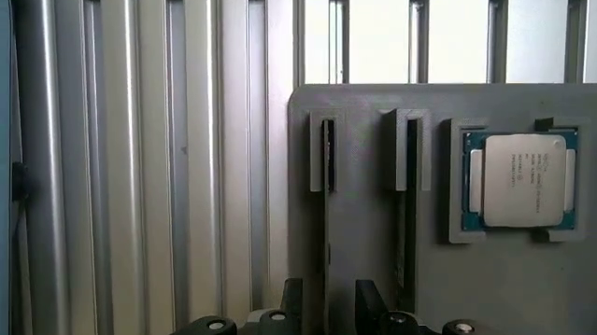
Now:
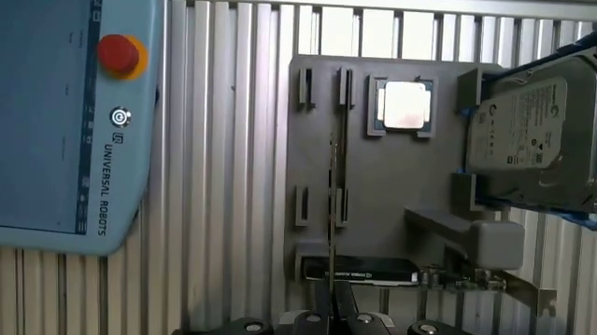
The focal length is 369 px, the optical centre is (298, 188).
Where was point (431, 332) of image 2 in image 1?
on the gripper
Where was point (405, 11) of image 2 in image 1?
out of view
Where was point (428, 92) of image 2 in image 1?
[571, 152]
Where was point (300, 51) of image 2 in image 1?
[308, 75]
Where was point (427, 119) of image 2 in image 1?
[569, 207]
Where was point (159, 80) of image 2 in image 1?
[40, 144]
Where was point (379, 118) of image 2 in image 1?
[473, 208]
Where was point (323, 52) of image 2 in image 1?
[354, 76]
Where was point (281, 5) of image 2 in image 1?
out of view
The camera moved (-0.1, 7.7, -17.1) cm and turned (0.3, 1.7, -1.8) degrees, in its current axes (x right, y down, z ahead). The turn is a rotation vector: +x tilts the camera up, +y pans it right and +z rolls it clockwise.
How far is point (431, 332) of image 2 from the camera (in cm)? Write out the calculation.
In image 1: it moves with the camera, so can't triangulate
Depth by eye ≈ 10.1 cm
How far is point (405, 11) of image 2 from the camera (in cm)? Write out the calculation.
In image 1: out of view, so can't triangulate
Depth by eye ≈ 35.4 cm
